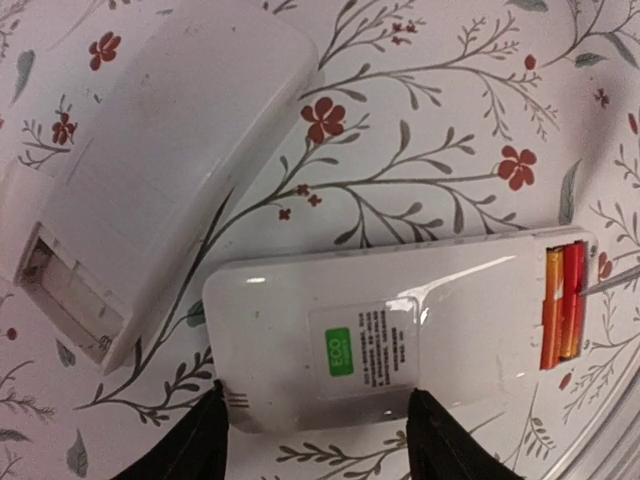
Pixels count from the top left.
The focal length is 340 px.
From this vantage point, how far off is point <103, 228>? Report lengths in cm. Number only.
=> 8.9
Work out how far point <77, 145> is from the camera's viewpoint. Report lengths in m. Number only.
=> 0.089
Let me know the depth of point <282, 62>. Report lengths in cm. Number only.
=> 9.0
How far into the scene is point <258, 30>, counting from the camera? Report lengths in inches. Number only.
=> 3.5
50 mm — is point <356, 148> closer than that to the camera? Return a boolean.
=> False
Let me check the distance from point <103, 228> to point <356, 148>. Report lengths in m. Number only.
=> 0.084
